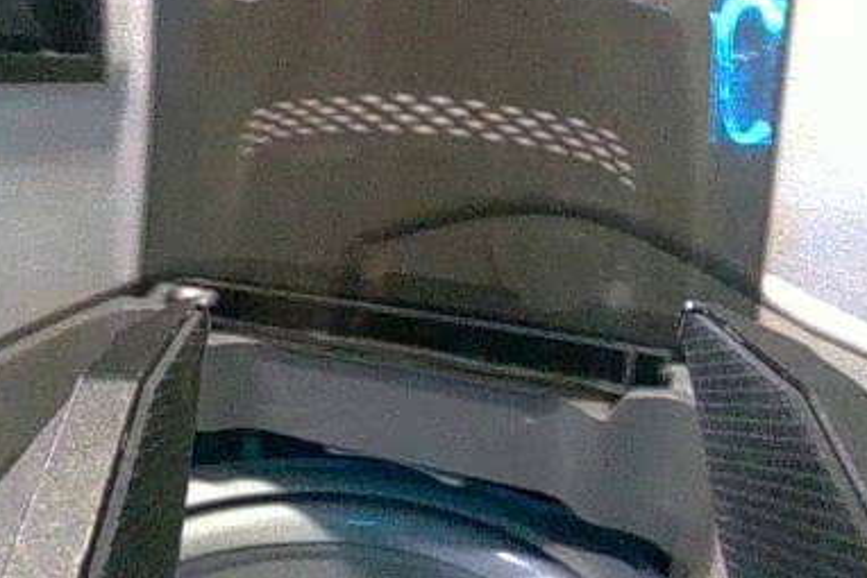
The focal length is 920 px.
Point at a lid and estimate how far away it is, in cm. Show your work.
Position in the image: (464, 94)
Opposite edges: (154, 63), (777, 129)
Apparent size = sqrt((777 - 154)^2 + (129 - 63)^2) = 626 px
Physical size: about 41.8 cm
Distance from the camera = focal length * physical size / apparent size = 920 * 41.8 / 626 = 61.4 cm
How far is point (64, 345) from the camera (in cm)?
59.8
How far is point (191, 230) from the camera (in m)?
0.676
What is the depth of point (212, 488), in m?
0.646
